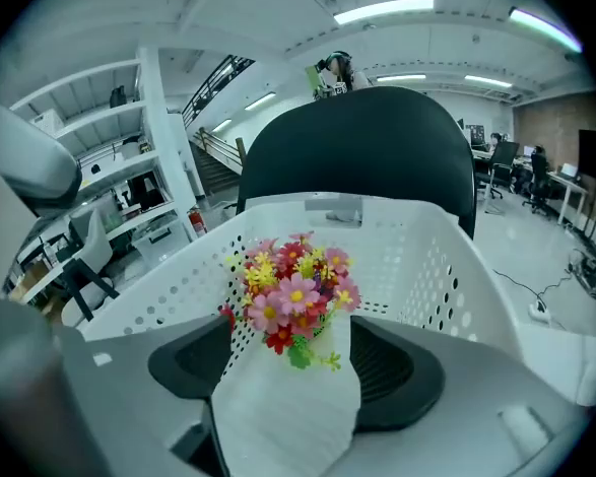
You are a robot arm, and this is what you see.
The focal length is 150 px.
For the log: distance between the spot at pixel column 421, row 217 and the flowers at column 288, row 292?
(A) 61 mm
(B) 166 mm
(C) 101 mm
B
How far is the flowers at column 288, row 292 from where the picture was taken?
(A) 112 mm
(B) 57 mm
A
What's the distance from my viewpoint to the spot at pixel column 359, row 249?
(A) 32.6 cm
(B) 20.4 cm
B
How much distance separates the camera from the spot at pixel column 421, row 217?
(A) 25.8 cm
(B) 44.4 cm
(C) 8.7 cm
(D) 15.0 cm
D
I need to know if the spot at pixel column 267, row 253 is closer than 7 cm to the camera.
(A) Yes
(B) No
B
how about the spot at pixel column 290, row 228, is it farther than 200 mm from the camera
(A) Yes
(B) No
A
